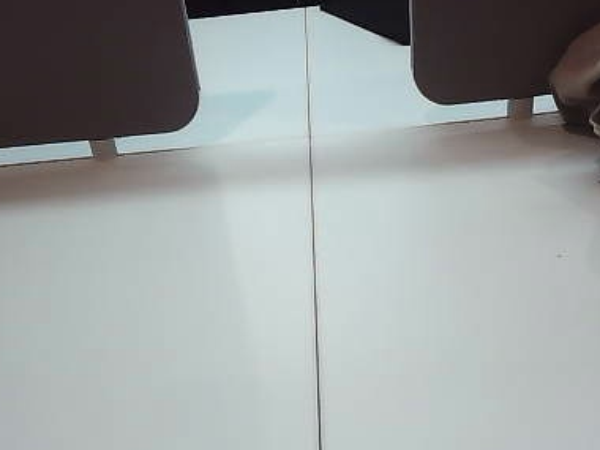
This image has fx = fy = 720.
How far would I have to move to get from pixel (463, 220) to pixel (490, 43) in a straight line (inches)? No need to be exact. Leave out the unit.
9
What's the camera depth reading for pixel (15, 326) (inches)? No need to be exact. Leave out the unit.
17
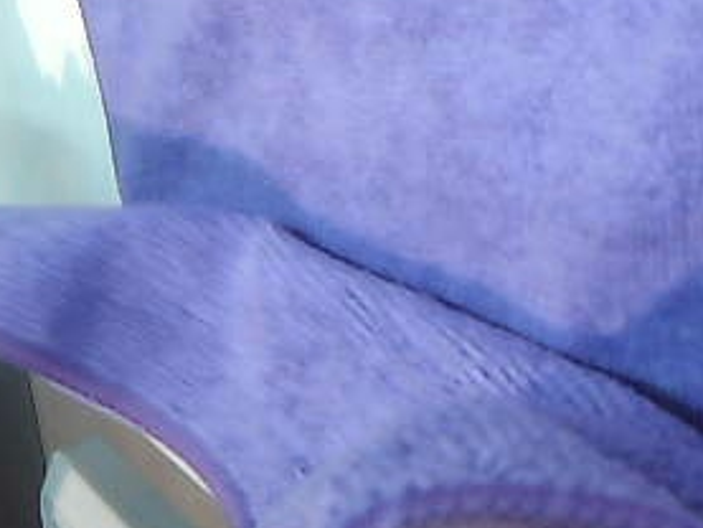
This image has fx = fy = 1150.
How far would I have to move to get from pixel (567, 211) to pixel (473, 209) in a straight line (inches)? No need to be exact. Leave out the unit.
1
What's the camera depth reading for pixel (356, 156) (inches)? No need to be exact. Leave out the unit.
10
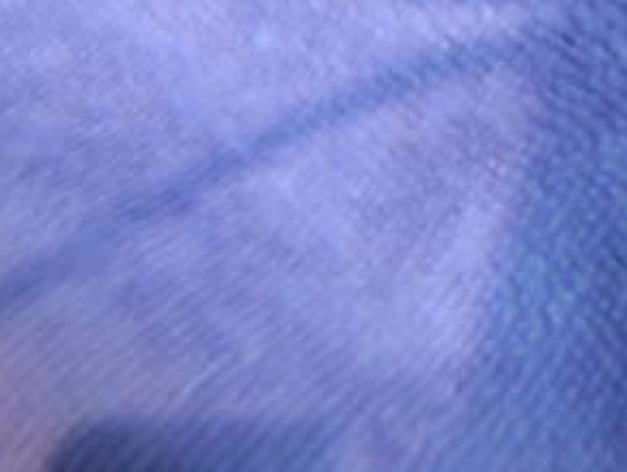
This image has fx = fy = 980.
How far would I have to move to get from pixel (610, 63) to pixel (179, 304) in a straight line (inches)? No need to be exact. Leave out the unit.
2
What's the camera depth reading for pixel (447, 289) (inches)? No need to be exact. Leave out the unit.
5
